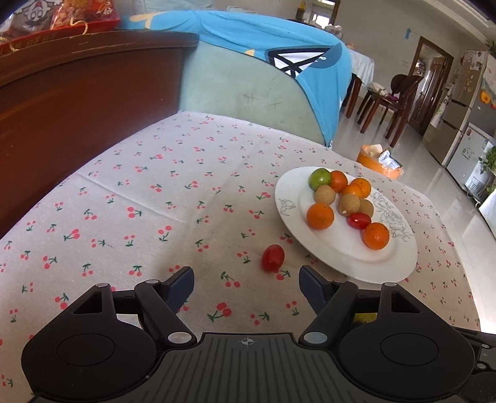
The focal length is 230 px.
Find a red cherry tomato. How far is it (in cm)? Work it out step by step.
Location: (272, 258)
Opposite edges: (270, 271), (275, 244)
Span in pixels = sqrt((275 - 270)**2 + (271 - 244)**2) = 27 px
True span ~ 2.4 cm
Depth = focal length * true span / span in pixels = 230 * 2.4 / 27 = 20.4 cm
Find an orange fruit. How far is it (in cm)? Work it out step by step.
Location: (319, 214)
Opposite edges: (306, 216), (334, 216)
Span in pixels = 334 - 306 = 28 px
True span ~ 3.0 cm
Depth = focal length * true span / span in pixels = 230 * 3.0 / 28 = 24.6 cm
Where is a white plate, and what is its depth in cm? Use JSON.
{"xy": [340, 246], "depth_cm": 23.1}
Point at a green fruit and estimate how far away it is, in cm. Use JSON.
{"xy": [321, 177], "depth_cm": 28.9}
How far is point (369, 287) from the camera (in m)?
0.203
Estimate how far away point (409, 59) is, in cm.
286.3
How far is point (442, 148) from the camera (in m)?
2.197
